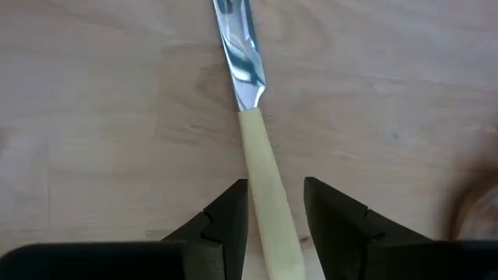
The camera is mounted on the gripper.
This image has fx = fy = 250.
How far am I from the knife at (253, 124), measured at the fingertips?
The gap is 31 millimeters.

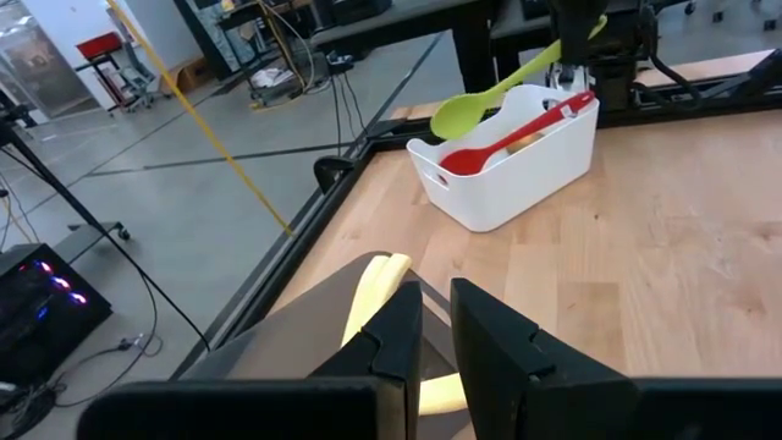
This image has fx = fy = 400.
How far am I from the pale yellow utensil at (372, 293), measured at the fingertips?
The gap is 199 millimeters.

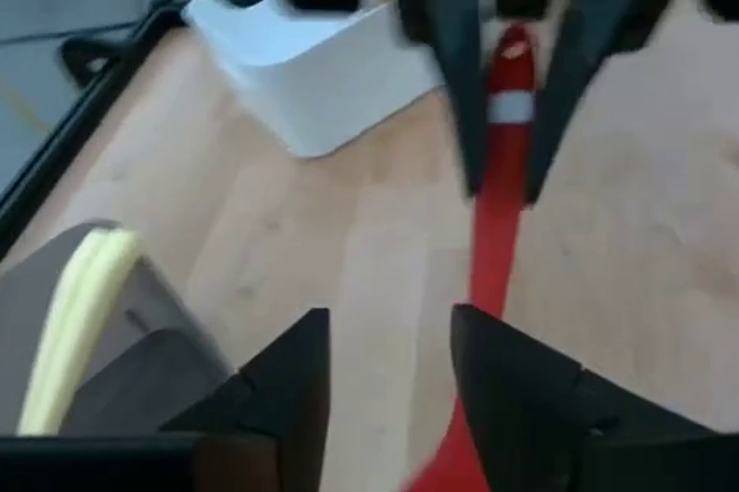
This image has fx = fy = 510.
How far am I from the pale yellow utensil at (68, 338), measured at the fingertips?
The gap is 149 millimeters.

